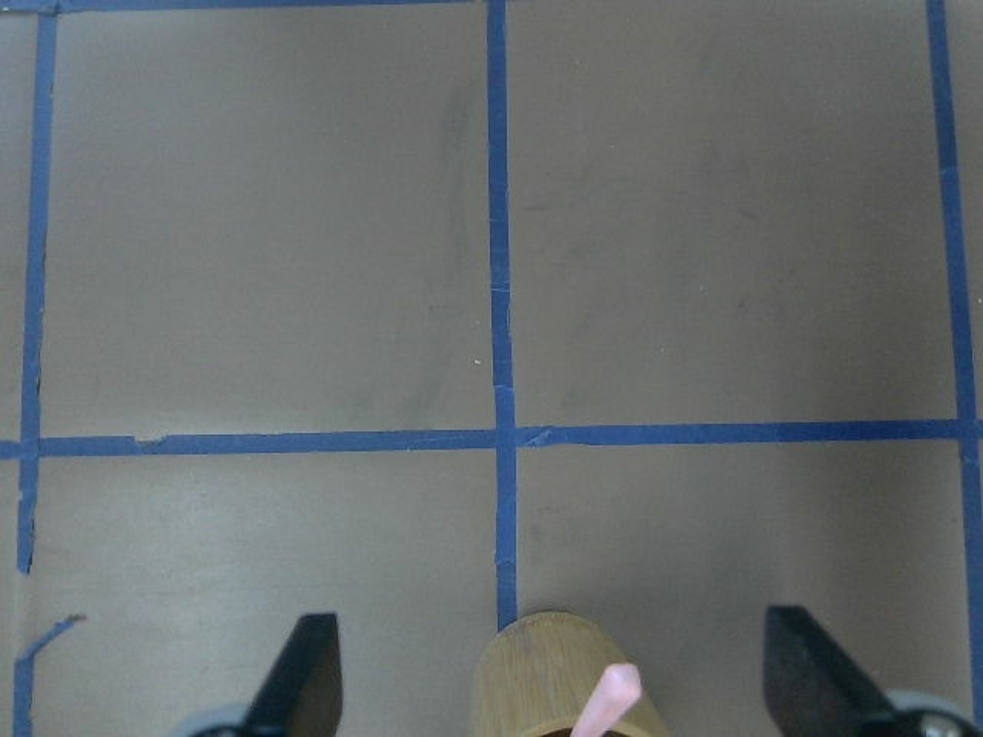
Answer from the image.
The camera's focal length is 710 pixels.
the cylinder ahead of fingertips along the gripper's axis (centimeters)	11.2
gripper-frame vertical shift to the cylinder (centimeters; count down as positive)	7.2
